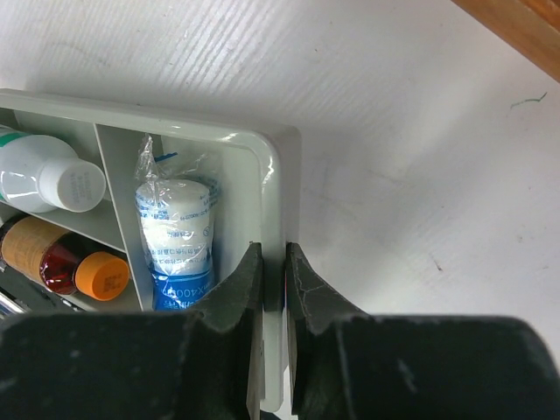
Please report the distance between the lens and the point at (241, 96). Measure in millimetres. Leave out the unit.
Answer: 211
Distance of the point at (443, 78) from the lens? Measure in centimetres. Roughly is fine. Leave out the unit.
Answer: 19
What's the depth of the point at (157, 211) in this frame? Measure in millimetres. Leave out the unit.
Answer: 162
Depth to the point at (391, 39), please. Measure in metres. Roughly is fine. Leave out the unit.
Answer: 0.18
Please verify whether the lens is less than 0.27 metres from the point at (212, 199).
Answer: yep
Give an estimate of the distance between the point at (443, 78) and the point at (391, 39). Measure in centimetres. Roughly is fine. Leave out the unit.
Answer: 4
